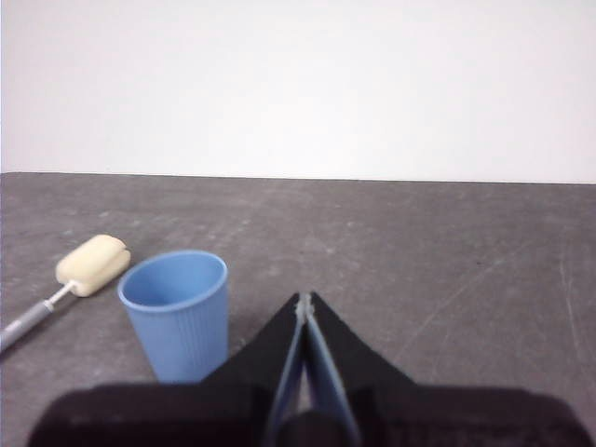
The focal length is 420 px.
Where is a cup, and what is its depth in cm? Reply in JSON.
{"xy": [172, 293], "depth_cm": 36.1}
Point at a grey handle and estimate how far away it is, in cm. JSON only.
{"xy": [42, 309], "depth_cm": 44.7}
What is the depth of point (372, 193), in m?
0.73
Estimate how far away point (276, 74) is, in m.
0.73
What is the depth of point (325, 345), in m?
0.10
